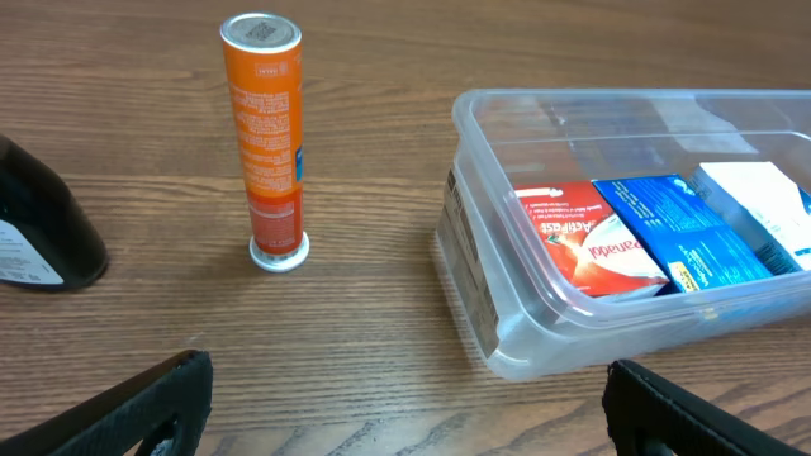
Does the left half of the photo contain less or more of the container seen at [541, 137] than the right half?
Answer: less
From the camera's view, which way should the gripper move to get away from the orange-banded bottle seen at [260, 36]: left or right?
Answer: right
